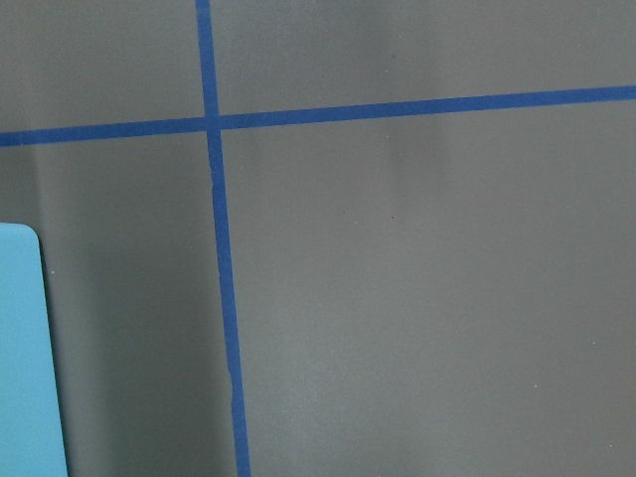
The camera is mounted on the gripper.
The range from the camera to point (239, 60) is 316 mm.
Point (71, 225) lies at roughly 323 mm from the camera.
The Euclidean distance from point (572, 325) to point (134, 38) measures 374 mm.
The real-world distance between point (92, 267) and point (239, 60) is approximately 179 mm.
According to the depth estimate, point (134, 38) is 313 mm from the camera.
